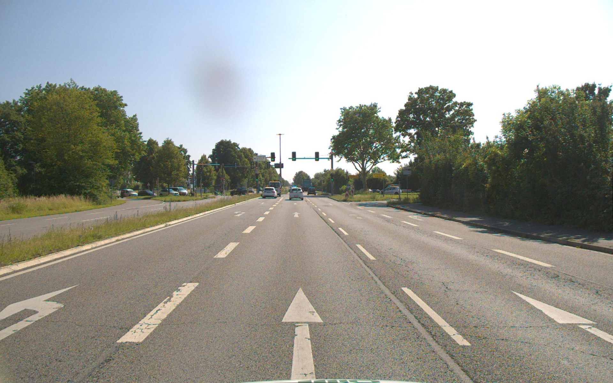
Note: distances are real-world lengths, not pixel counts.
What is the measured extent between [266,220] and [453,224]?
8637mm

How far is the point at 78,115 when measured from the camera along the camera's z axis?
53.2m

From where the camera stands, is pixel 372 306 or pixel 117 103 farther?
pixel 117 103

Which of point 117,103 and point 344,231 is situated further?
point 117,103

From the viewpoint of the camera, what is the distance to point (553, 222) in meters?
21.9

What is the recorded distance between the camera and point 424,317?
6317 mm

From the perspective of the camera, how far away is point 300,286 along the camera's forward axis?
8022mm

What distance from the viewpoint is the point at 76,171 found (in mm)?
55705

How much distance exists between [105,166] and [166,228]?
4553cm

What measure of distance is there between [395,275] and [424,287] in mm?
1170

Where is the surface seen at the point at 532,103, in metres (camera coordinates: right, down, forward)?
(10.98, -4.01, 25.57)

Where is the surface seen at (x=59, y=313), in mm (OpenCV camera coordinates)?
(-3070, 1455, 6282)

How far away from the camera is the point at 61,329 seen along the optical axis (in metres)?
5.60

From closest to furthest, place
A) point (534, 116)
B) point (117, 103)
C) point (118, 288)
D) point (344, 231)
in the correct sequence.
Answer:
point (118, 288)
point (344, 231)
point (534, 116)
point (117, 103)

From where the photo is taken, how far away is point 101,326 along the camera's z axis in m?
5.74

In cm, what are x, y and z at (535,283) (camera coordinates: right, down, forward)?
(379, 153, 873)

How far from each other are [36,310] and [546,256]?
35.4 feet

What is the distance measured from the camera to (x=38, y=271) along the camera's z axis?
30.2ft

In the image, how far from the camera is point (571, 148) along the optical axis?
68.6ft

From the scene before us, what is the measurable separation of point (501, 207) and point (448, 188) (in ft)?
34.3

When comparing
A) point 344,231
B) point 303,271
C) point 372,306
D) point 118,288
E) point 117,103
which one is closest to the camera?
point 372,306

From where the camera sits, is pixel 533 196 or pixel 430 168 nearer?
pixel 533 196

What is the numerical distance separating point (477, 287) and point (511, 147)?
17.7 m
